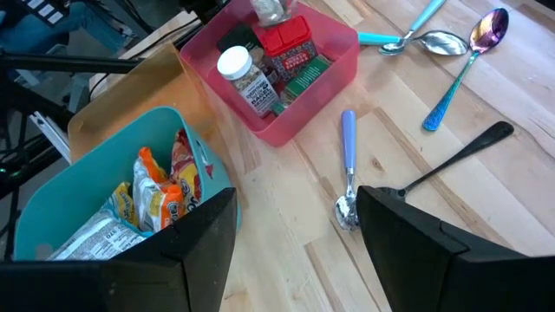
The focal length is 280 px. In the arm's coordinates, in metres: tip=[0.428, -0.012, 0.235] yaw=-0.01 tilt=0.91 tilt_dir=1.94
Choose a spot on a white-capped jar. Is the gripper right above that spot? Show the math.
White-capped jar: pixel (236, 64)
Where the gripper would land: (380, 261)
Gap right in the picture ≈ -0.122 m
Gap up in the picture ≈ 0.224 m
Picture right, in the arm's axes = (cos(yaw), sin(yaw)) = (cos(-0.01), sin(-0.01)) = (1.000, -0.010)
Picture up, in the arm's axes = (-sin(yaw), cos(yaw)) = (0.010, 1.000)
Move = gap right · picture right + gap up · picture up = -0.122 · (1.000, -0.010) + 0.224 · (0.010, 1.000) = (-0.120, 0.225) m
New position = tip + move = (0.428, -0.012) + (-0.120, 0.225) = (0.308, 0.213) m
Distance to move = √((-0.120)² + 0.225²) = 0.255 m
Lined up (within 0.02 m)? 0.255 ≥ 0.02, so no
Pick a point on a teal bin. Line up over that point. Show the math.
Teal bin: pixel (95, 195)
Where the gripper would land: (380, 261)
Gap right in the picture ≈ -0.383 m
Gap up in the picture ≈ 0.099 m
Picture right, in the arm's axes = (cos(yaw), sin(yaw)) = (cos(-0.01), sin(-0.01)) = (1.000, -0.010)
Picture up, in the arm's axes = (-sin(yaw), cos(yaw)) = (0.010, 1.000)
Move = gap right · picture right + gap up · picture up = -0.383 · (1.000, -0.010) + 0.099 · (0.010, 1.000) = (-0.382, 0.103) m
New position = tip + move = (0.428, -0.012) + (-0.382, 0.103) = (0.046, 0.091) m
Distance to move = √((-0.382)² + 0.103²) = 0.396 m
Lined up before moving (within 0.02 m)? 0.396 ≥ 0.02, so no
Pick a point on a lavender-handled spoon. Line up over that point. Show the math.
Lavender-handled spoon: pixel (348, 142)
Where the gripper would land: (380, 261)
Gap right in the picture ≈ -0.016 m
Gap up in the picture ≈ 0.144 m
Picture right, in the arm's axes = (cos(yaw), sin(yaw)) = (cos(-0.01), sin(-0.01)) = (1.000, -0.010)
Picture up, in the arm's axes = (-sin(yaw), cos(yaw)) = (0.010, 1.000)
Move = gap right · picture right + gap up · picture up = -0.016 · (1.000, -0.010) + 0.144 · (0.010, 1.000) = (-0.015, 0.144) m
New position = tip + move = (0.428, -0.012) + (-0.015, 0.144) = (0.413, 0.132) m
Distance to move = √((-0.015)² + 0.144²) = 0.145 m
Lined up before moving (within 0.02 m)? 0.145 ≥ 0.02, so no
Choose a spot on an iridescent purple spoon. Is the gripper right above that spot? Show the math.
Iridescent purple spoon: pixel (486, 25)
Where the gripper would land: (380, 261)
Gap right in the picture ≈ 0.167 m
Gap up in the picture ≈ 0.265 m
Picture right, in the arm's axes = (cos(yaw), sin(yaw)) = (cos(-0.01), sin(-0.01)) = (1.000, -0.010)
Picture up, in the arm's axes = (-sin(yaw), cos(yaw)) = (0.010, 1.000)
Move = gap right · picture right + gap up · picture up = 0.167 · (1.000, -0.010) + 0.265 · (0.010, 1.000) = (0.170, 0.263) m
New position = tip + move = (0.428, -0.012) + (0.170, 0.263) = (0.598, 0.251) m
Distance to move = √(0.170² + 0.263²) = 0.313 m
Lined up (within 0.02 m)? 0.313 ≥ 0.02, so no
